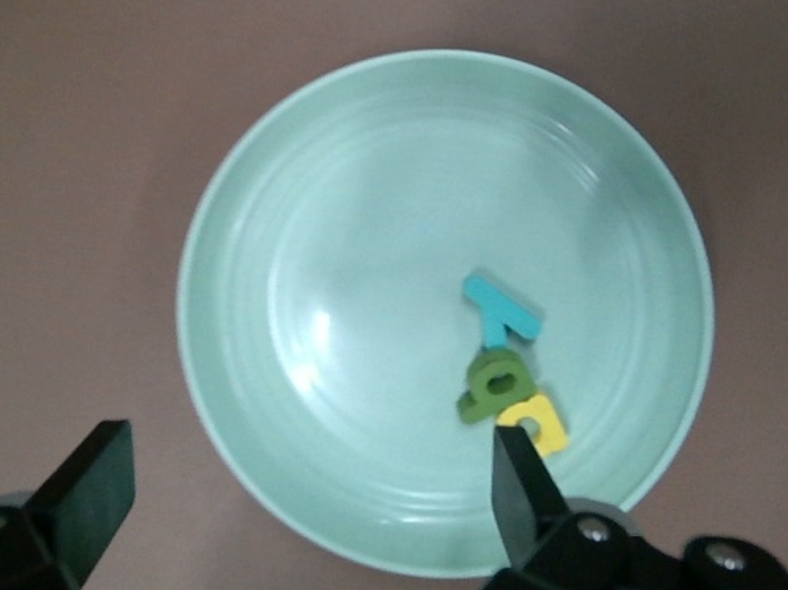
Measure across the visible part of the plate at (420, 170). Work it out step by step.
Actual size ≈ 19.7 cm
Opposite edges: (202, 422), (681, 194)
Apparent size = √((681 - 202)² + (422 - 194)²) = 530 px
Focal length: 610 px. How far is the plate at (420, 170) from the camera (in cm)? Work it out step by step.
Depth = focal length × actual size / apparent size = 610 × 19.7 / 530 = 22.7 cm
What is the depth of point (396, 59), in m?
0.225
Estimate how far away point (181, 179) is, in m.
0.264
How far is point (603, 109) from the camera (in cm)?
21.8
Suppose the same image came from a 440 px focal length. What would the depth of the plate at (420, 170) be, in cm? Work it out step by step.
Depth = focal length × actual size / apparent size = 440 × 19.7 / 530 = 16.4 cm
